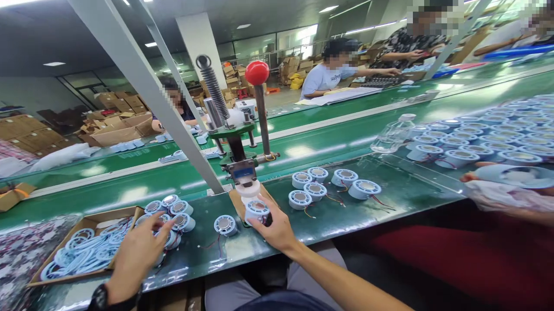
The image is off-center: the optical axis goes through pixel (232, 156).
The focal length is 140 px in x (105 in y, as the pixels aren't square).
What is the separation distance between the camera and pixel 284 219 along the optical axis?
298 millimetres

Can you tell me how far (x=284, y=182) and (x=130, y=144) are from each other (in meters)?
1.174

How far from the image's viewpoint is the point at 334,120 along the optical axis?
32.52 inches

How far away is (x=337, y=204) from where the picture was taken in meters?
0.405

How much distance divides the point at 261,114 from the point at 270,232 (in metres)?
0.307

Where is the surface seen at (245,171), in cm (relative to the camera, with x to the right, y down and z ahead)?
(2.7, 4.0, 27.8)

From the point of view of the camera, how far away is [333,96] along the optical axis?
1.120m

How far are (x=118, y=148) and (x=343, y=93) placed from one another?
76.39 inches

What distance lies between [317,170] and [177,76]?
36.60 inches

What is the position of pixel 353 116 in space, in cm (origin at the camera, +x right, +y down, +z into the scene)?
(73.1, -32.4, 82.4)

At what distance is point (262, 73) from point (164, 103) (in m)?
0.173

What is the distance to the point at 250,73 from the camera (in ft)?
0.632

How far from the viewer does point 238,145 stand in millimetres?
229

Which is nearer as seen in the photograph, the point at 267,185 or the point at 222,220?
the point at 222,220

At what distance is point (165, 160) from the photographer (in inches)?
30.97

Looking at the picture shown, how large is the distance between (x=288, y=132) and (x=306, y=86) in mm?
959

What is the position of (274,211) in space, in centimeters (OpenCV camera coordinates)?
(9.4, 16.3, 30.5)

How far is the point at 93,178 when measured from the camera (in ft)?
2.579

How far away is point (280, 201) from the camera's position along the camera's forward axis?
1.427ft
